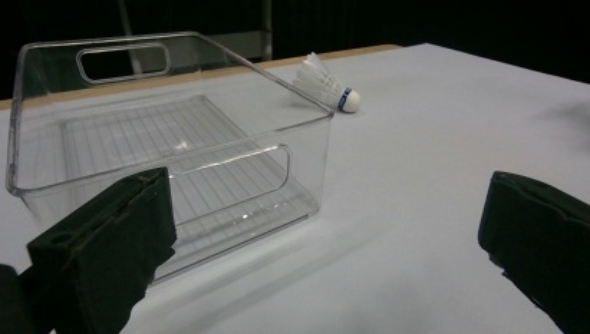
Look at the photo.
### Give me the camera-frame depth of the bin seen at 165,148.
29.4 cm

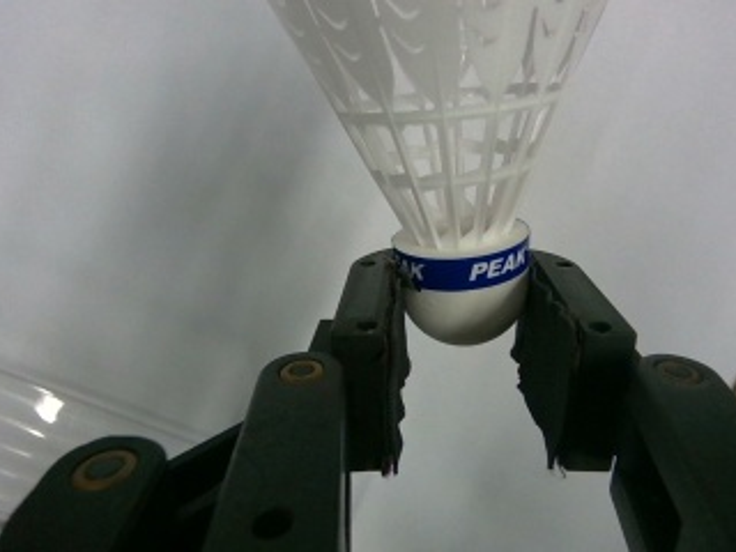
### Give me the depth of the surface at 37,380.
21.3 cm

